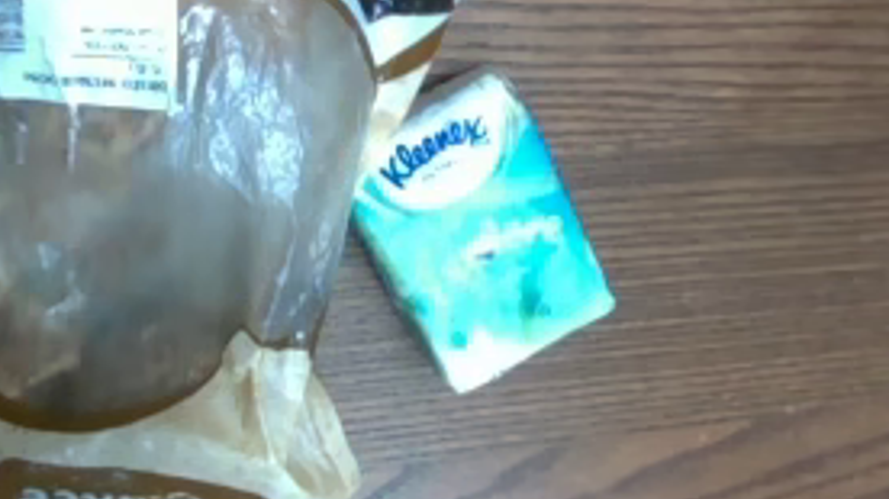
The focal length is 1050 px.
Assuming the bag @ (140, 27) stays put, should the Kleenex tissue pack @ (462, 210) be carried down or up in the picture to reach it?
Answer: up
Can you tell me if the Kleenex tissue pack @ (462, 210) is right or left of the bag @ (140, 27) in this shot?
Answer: right
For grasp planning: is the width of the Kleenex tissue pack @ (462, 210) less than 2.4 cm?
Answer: no
